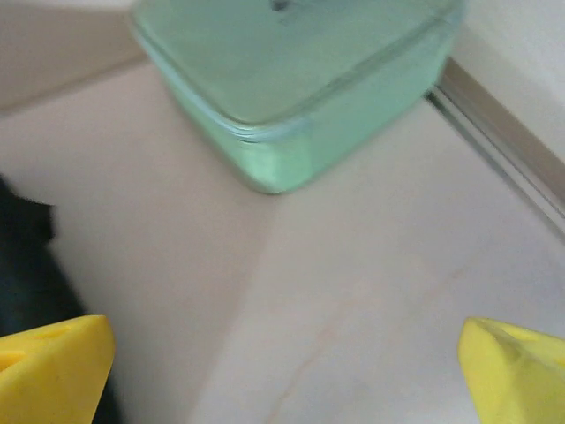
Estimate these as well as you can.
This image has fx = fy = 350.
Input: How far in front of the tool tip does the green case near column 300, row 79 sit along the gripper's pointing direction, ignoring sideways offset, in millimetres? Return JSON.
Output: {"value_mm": 212}
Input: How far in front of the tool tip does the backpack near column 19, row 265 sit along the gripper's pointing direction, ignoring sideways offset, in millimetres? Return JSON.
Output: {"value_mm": 151}
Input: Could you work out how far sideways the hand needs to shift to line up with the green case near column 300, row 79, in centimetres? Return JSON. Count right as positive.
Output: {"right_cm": 1.2}
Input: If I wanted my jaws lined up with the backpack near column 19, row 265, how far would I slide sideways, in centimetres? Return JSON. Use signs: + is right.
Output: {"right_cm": -20.8}
